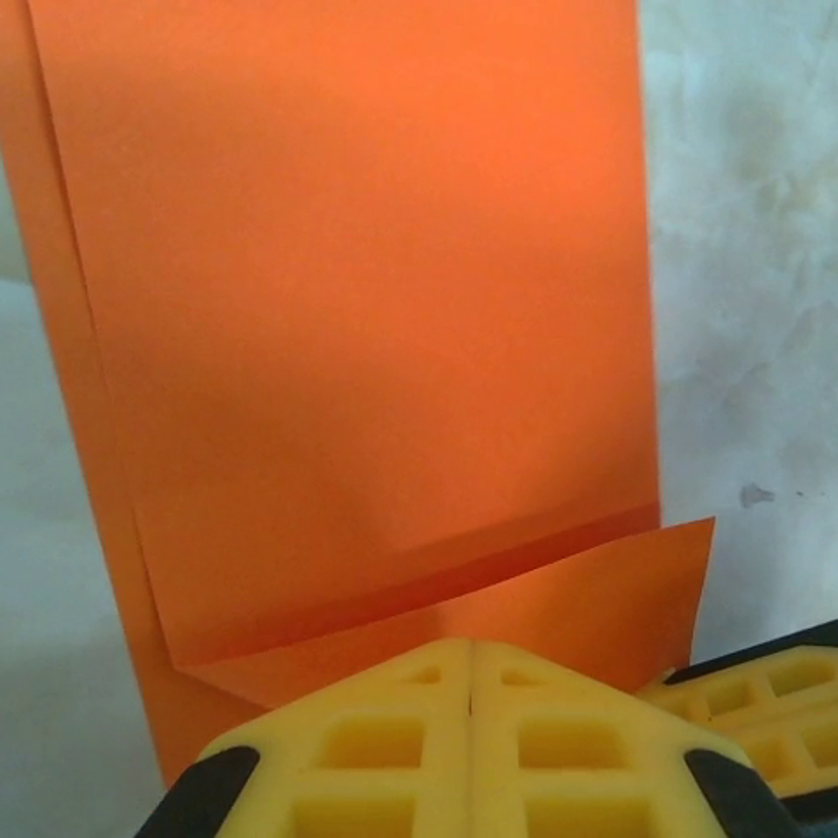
The paper at pixel <357, 315> is positioned to the gripper's left.
The along-axis distance from the fingertips to the paper at pixel <357, 315> works out to one inch.
The gripper, to aim squarely at the paper at pixel <357, 315>, must move in the image up.
